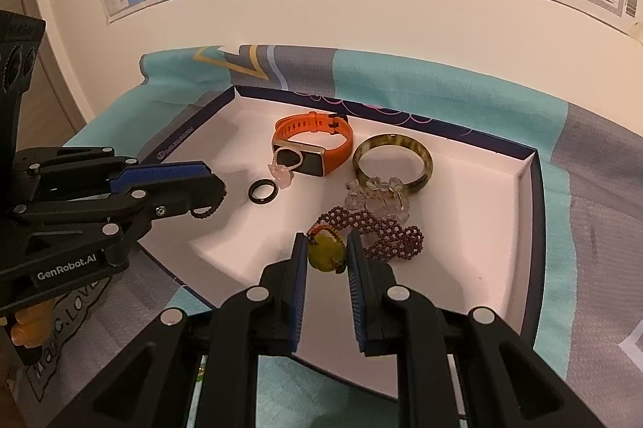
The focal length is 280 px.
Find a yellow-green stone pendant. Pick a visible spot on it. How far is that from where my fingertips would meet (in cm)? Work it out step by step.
Where the fingertips would meet: pixel (327, 249), depth ≈ 12.9 cm
Yellow-green stone pendant: pixel (326, 253), depth ≈ 11.9 cm
Ahead = object depth - fingertip depth = 11.9 - 12.9 = -1.0 cm
Right of the fingertips ≈ 0.0 cm
Down from the fingertips ≈ -0.1 cm
Total distance = sqrt(ahead^2 + right^2 + down^2) = sqrt((-1.0)^2 + 0.0^2 + (-0.1)^2) = 1.0 cm
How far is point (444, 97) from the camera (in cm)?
25.3
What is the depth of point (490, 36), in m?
0.208
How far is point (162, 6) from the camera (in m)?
0.368
